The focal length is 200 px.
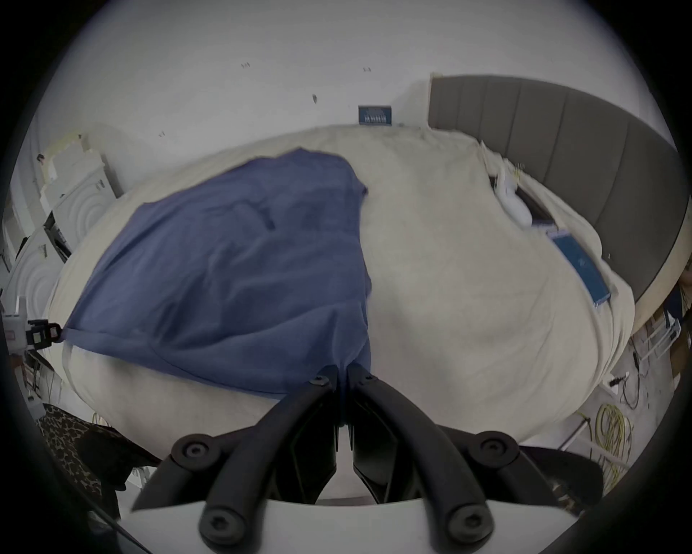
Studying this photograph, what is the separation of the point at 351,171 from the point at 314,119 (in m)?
0.84

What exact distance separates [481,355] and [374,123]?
3.823 ft

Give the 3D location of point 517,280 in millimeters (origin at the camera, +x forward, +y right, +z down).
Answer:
(175, 189, 3)

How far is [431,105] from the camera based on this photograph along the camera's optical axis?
2.298ft

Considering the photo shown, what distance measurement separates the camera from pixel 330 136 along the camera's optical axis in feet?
2.04

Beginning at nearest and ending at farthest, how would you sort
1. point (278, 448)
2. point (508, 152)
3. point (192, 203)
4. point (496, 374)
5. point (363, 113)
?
1. point (278, 448)
2. point (496, 374)
3. point (192, 203)
4. point (508, 152)
5. point (363, 113)

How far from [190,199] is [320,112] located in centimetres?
86.8

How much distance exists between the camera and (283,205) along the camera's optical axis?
0.890ft

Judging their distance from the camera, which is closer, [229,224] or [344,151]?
[229,224]

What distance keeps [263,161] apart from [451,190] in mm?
392

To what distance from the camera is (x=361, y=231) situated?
0.24m

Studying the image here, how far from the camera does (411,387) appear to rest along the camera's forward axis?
0.13 metres

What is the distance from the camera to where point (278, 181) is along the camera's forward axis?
12.96 inches

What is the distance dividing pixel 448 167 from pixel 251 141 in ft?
3.44

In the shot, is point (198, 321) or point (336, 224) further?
point (336, 224)

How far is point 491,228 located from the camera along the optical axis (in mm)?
232

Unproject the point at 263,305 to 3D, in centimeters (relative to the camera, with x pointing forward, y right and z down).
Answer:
(17.6, -7.5, 2.6)

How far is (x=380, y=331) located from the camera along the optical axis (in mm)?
161

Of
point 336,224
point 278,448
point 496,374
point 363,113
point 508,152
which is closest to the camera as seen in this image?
point 278,448

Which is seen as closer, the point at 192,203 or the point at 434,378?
the point at 434,378

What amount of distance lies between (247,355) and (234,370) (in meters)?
0.02

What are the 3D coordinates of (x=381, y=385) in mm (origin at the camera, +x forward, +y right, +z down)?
(80, 15, 46)

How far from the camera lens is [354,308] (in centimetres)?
16.6
